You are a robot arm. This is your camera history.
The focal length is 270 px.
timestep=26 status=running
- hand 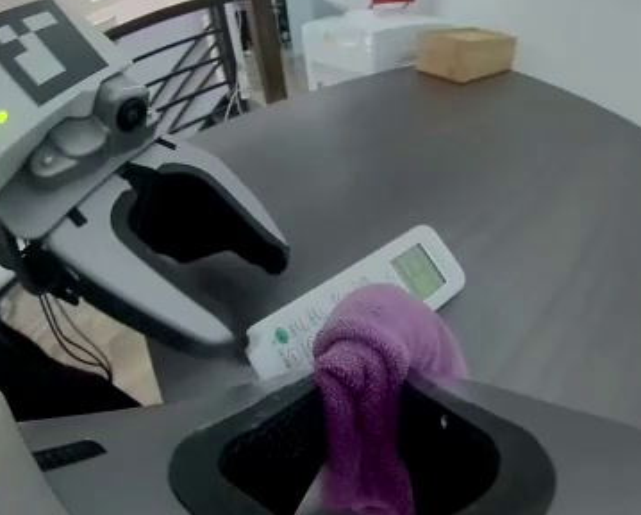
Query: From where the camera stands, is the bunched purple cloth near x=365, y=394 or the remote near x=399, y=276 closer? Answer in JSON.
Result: {"estimate": "bunched purple cloth"}
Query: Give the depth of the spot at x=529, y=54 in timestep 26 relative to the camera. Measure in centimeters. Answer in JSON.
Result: {"estimate_cm": 39.3}
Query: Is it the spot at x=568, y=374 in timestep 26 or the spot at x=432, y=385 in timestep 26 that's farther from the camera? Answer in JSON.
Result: {"estimate": "spot at x=568, y=374 in timestep 26"}
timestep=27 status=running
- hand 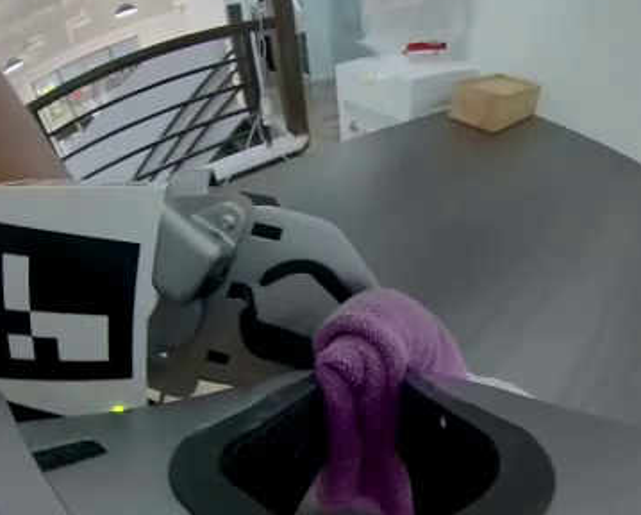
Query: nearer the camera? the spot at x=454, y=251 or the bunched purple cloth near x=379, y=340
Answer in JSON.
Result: {"estimate": "bunched purple cloth near x=379, y=340"}
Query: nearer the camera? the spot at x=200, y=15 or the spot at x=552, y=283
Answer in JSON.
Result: {"estimate": "spot at x=552, y=283"}
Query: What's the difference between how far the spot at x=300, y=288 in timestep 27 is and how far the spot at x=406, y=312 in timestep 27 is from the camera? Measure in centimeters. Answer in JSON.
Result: {"estimate_cm": 14.5}
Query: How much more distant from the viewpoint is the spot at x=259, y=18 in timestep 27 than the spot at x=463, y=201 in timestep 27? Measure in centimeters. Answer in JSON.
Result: {"estimate_cm": 113.4}
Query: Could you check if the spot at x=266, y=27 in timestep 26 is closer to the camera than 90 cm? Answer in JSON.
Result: {"estimate": false}
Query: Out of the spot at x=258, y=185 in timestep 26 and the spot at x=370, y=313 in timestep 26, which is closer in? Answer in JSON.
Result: {"estimate": "spot at x=370, y=313 in timestep 26"}
